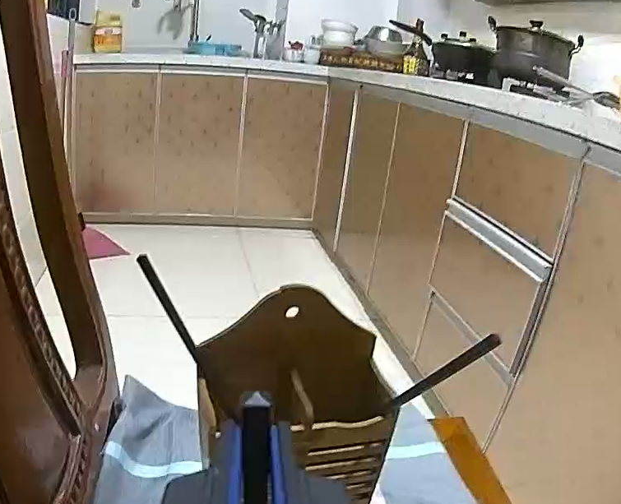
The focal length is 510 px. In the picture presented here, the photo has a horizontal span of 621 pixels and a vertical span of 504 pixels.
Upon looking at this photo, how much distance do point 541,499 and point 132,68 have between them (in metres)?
2.10

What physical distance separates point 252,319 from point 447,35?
6.575 feet

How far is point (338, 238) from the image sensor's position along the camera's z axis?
204.4 centimetres

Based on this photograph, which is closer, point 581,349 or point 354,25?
point 581,349

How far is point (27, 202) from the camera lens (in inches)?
55.57

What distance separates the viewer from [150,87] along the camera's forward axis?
6.661 feet

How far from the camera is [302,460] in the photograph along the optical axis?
1.146ft

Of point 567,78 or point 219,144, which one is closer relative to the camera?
point 567,78

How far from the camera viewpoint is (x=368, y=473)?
38.0cm

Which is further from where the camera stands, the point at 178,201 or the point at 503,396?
the point at 178,201

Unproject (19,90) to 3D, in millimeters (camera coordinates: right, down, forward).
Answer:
(-214, -129, 322)

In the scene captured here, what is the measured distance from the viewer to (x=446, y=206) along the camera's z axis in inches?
48.05

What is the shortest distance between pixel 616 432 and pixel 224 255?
1.65m

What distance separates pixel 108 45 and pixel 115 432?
2.38m

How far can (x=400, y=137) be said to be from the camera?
1.49 meters

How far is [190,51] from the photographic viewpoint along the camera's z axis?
215.0cm

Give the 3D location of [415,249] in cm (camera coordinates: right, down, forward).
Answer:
(29.2, -1.0, 138.4)

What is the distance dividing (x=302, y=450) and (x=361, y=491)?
87mm

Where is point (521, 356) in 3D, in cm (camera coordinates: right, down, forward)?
(41.3, 19.0, 90.3)

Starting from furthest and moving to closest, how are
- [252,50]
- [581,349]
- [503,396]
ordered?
[252,50]
[503,396]
[581,349]

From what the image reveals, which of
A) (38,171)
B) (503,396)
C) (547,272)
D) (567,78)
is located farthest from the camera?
(567,78)

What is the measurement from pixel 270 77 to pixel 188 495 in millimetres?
2209

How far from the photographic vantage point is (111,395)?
42.8 centimetres
